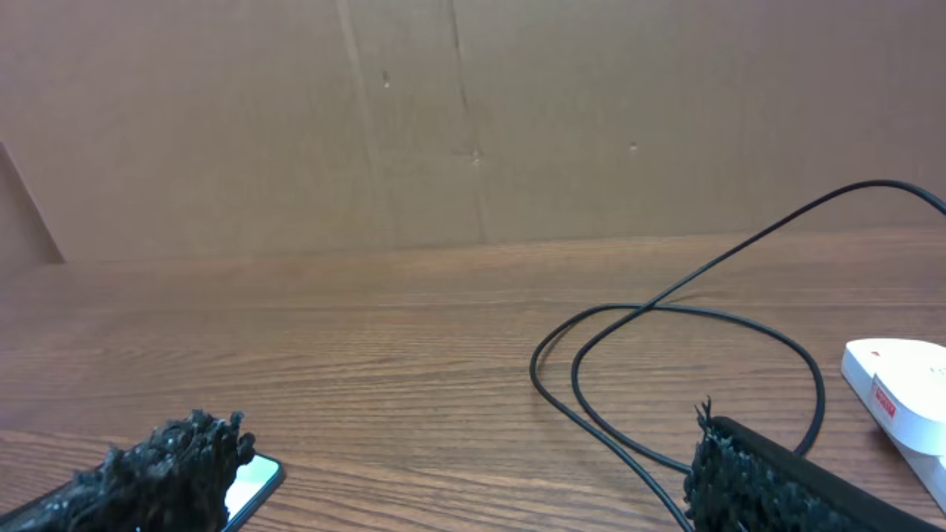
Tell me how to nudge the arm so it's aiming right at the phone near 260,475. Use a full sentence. Pointing the fingers straight at the phone near 260,475 calls for a shift of 5.8 inches left and 7.9 inches down.
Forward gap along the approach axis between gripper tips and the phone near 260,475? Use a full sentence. The along-axis distance from the fingertips to the phone near 260,475 works out to 6.6 inches.
